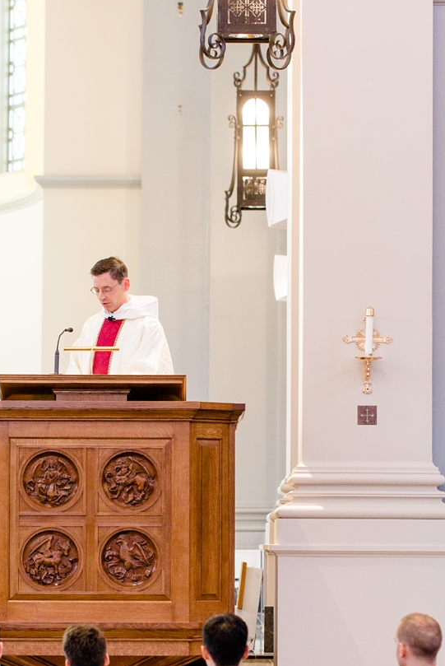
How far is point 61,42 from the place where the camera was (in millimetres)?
27293

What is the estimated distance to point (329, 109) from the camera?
454 inches

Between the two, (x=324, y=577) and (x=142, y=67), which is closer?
(x=324, y=577)

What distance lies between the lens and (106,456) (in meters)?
10.2

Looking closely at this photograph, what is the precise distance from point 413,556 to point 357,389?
2.94 feet

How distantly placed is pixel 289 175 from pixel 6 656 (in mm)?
5777

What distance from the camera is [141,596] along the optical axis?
988 centimetres

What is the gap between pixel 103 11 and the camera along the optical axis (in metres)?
27.2

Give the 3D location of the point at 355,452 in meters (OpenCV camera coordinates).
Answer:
(0.66, 0.59, 11.29)

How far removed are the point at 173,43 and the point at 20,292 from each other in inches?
192

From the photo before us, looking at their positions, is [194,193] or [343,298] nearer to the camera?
[343,298]

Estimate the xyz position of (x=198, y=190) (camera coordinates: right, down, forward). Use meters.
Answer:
(-0.27, -1.60, 25.71)

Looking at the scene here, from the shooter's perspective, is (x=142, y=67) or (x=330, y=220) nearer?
(x=330, y=220)

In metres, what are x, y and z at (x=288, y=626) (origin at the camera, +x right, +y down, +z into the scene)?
(0.31, 1.38, 10.82)

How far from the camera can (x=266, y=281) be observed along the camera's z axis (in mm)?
24768

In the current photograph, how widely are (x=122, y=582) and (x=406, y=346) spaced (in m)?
2.19

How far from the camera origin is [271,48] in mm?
12389

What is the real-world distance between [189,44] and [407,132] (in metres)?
14.9

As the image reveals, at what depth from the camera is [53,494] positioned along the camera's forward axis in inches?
400

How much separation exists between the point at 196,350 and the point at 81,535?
15.3 meters

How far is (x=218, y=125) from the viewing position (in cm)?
2537
